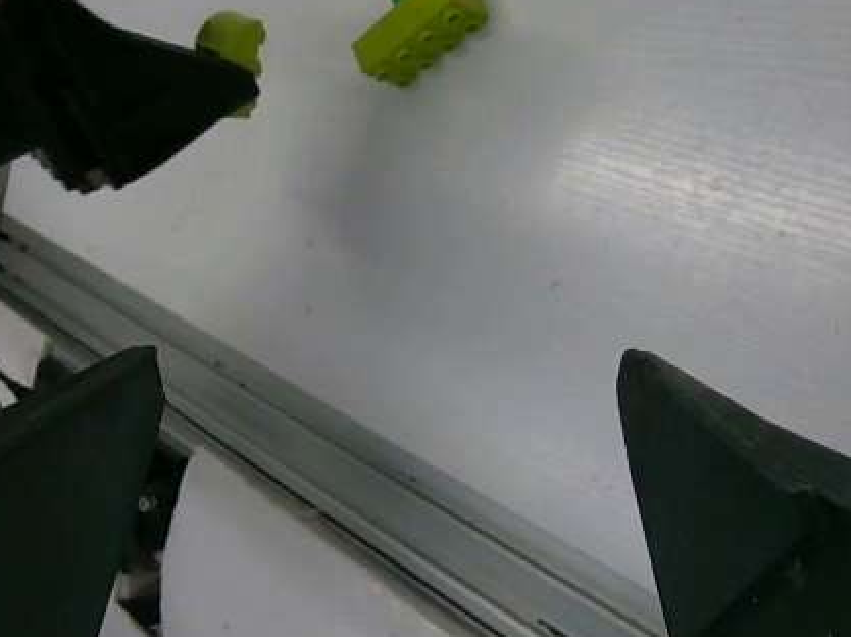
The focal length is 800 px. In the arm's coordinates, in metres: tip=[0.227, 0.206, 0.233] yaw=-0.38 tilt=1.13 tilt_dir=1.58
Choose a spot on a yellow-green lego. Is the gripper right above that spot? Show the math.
Yellow-green lego: at (443, 9)
Where the gripper would land: (753, 363)
Gap right in the picture ≈ -0.123 m
Gap up in the picture ≈ 0.168 m
Picture right, in the arm's axes = (cos(yaw), sin(yaw)) = (cos(-0.38), sin(-0.38)) = (0.929, -0.371)
Picture up, in the arm's axes = (-sin(yaw), cos(yaw)) = (0.371, 0.929)
Move = gap right * picture right + gap up * picture up = -0.123 * (0.929, -0.371) + 0.168 * (0.371, 0.929) = (-0.052, 0.202) m
Target = tip + move = (0.227, 0.206) + (-0.052, 0.202) = (0.175, 0.408) m
Distance to move = sqrt((-0.052)^2 + 0.202^2) = 0.209 m
Lined up (within 0.02 m)? 0.209 >= 0.02, so no
